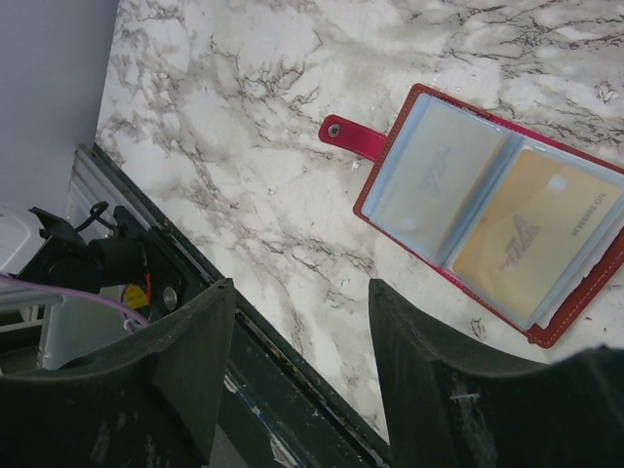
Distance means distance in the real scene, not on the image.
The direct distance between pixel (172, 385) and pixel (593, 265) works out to 21.2 centimetres.
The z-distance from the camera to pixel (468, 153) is 23.5 centimetres.
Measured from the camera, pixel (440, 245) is 25.2 centimetres away.
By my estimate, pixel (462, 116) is 23.8 centimetres from the camera.
